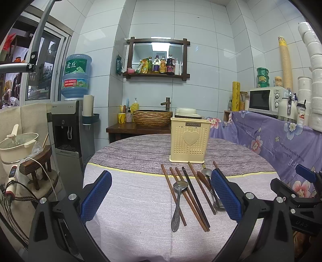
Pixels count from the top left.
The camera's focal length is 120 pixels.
(1) Planning a pinch grasp on the holder at x=189, y=143: how wide is it?
a: 132 mm
b: 506 mm
c: 258 mm
d: 993 mm
Solution: a
